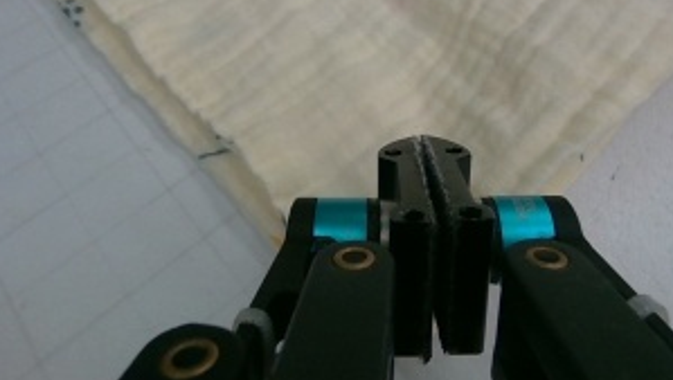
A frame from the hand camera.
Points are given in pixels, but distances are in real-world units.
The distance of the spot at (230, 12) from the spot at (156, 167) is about 6.7 cm.
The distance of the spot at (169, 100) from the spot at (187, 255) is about 5.5 cm.
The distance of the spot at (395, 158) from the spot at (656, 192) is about 8.3 cm.
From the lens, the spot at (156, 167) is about 14.9 cm away.
